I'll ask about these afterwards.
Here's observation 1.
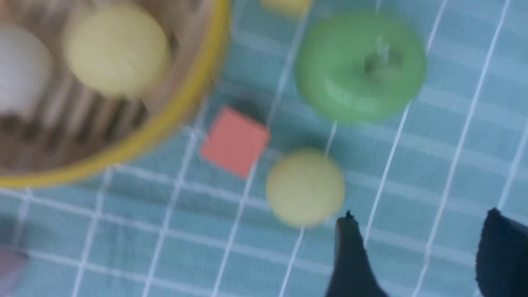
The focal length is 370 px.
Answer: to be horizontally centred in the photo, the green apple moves left.
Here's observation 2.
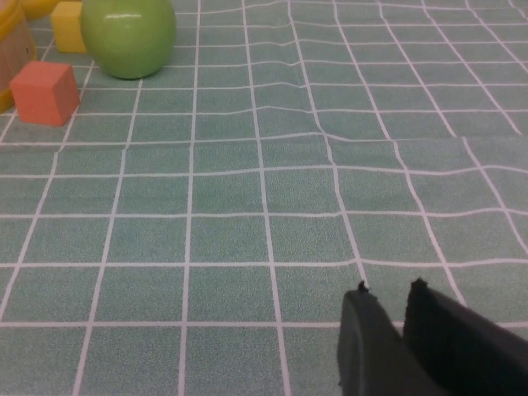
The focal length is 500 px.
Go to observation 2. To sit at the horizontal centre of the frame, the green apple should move right.
